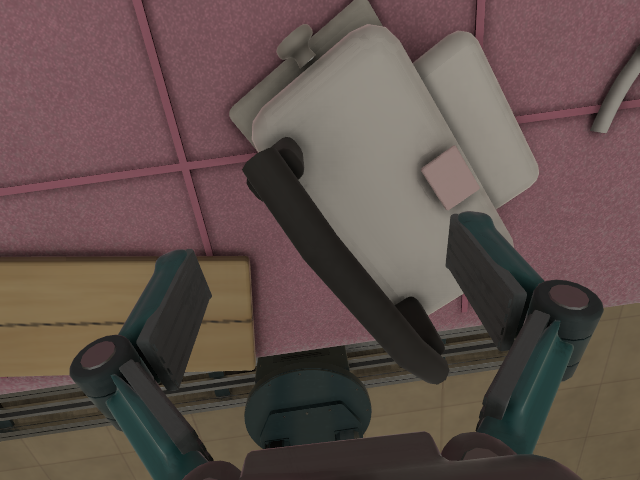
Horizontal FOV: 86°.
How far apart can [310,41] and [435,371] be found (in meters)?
0.236

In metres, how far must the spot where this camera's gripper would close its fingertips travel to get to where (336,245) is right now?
0.021

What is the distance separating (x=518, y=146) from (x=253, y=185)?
198 mm

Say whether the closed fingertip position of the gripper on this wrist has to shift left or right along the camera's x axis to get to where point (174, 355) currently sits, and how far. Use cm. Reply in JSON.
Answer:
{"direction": "left", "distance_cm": 4.6}

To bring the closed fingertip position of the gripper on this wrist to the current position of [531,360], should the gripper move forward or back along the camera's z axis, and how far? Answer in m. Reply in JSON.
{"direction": "back", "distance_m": 0.061}

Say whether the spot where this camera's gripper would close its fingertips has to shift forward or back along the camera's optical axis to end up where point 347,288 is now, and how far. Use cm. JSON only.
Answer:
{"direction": "forward", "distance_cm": 2.5}

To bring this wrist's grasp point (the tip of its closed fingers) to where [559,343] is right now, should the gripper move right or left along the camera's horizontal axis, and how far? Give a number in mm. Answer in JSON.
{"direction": "right", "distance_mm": 57}

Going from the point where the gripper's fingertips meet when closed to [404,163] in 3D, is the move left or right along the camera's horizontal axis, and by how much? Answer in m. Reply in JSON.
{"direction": "right", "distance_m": 0.053}

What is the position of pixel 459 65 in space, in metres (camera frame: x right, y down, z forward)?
(0.090, -0.113, 0.223)

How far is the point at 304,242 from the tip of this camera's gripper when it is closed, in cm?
2.1

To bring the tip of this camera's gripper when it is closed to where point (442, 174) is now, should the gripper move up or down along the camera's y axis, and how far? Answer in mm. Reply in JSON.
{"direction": "up", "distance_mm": 47}

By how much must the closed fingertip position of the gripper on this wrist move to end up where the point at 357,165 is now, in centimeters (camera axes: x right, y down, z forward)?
(2.3, -5.4, 8.7)

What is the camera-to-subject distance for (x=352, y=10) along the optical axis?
240 mm

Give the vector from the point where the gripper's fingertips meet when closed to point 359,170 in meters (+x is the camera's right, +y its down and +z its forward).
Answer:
(0.024, -0.051, 0.089)

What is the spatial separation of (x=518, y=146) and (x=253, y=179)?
198 millimetres

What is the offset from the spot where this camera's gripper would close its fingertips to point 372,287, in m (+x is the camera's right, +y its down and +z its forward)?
(0.024, 0.017, 0.030)

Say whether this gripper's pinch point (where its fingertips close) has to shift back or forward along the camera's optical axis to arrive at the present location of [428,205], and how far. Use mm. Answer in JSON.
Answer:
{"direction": "forward", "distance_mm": 102}

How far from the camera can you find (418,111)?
0.214 meters

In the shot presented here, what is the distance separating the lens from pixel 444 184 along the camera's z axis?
0.219 metres

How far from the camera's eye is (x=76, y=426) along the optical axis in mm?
1400
